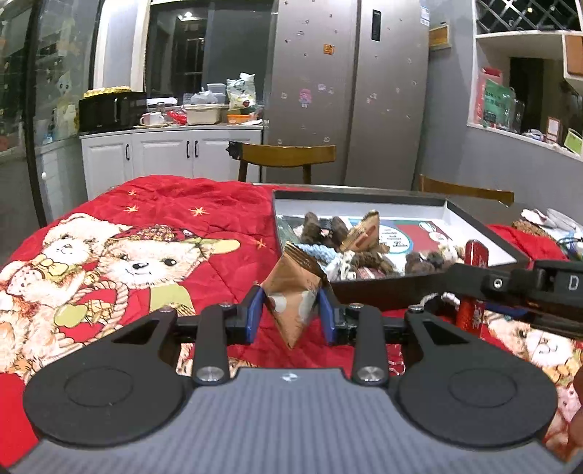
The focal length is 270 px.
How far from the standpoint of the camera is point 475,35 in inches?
36.74

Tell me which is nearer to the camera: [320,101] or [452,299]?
[452,299]

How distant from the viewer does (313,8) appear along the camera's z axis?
110.3 cm

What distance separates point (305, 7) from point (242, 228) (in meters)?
1.390

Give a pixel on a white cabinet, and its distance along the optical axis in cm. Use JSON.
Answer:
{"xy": [171, 153], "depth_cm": 168.6}

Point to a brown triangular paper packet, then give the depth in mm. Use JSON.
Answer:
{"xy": [292, 295], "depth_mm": 141}

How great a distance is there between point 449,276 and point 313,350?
0.120m

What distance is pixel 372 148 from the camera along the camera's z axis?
1.499m

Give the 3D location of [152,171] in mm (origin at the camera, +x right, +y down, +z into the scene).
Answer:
(-982, -410, 1714)

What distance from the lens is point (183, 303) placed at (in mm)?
229

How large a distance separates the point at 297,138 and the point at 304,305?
1391 millimetres

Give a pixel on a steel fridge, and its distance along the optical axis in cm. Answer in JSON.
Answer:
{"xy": [346, 91], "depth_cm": 134.0}

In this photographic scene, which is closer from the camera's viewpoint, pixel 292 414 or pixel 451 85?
pixel 292 414

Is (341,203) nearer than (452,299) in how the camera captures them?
No

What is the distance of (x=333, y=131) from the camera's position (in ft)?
4.684

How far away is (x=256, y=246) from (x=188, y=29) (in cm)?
235.0

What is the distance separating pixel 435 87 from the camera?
137.3 cm

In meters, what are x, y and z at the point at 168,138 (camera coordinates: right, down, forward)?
(-0.833, -0.616, 1.642)

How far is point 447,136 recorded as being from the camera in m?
1.347

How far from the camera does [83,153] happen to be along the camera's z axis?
5.109 ft

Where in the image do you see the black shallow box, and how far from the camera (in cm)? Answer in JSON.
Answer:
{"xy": [401, 292], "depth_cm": 22.9}

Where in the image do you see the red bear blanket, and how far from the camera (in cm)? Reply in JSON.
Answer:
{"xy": [153, 218], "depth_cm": 37.9}

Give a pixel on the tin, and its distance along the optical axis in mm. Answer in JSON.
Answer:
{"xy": [474, 255], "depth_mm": 147}
